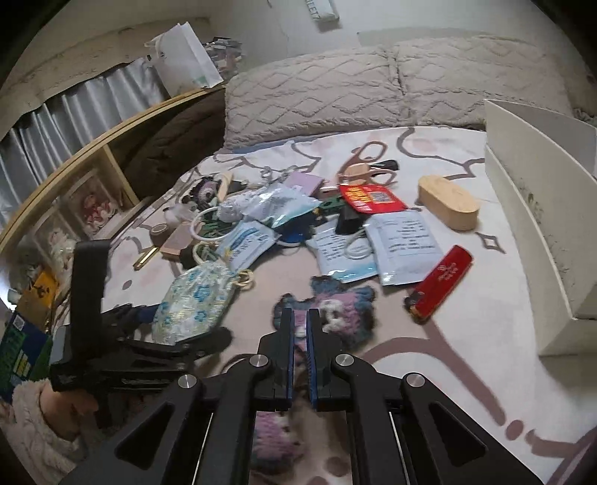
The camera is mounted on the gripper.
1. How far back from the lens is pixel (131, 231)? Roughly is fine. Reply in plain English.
Pixel (131, 231) sits about 0.43 m away.
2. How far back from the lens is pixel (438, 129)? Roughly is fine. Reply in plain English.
Pixel (438, 129) sits about 0.34 m away.
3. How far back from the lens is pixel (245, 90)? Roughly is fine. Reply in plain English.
Pixel (245, 90) sits about 0.69 m away.
